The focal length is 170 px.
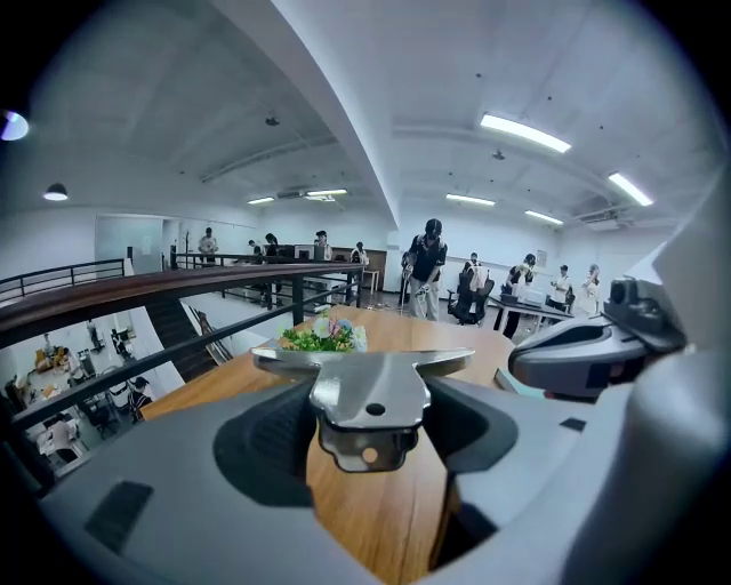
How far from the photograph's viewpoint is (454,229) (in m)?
4.381

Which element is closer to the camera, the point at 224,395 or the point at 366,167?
the point at 224,395

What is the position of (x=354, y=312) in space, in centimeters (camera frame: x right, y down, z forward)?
(-6.7, 10.2, 94.8)

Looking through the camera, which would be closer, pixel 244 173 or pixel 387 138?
pixel 387 138

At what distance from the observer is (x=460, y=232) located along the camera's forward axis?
435.8cm

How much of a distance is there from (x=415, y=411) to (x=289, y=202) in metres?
6.323

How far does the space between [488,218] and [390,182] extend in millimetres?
3355

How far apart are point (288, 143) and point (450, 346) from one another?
4087 mm

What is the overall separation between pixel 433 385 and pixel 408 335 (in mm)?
641

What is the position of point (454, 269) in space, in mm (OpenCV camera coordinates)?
(2457, -705, 4530)

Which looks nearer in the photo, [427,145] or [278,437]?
[278,437]

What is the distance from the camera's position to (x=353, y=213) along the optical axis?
480.7 centimetres

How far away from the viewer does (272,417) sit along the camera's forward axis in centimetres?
6.3

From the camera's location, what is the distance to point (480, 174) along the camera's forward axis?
295.6cm

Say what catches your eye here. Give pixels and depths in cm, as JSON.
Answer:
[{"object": "table", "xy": [425, 334], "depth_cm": 73.7}]

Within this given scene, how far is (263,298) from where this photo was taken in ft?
9.712

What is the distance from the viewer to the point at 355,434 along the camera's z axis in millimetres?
70

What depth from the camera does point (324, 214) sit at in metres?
4.904
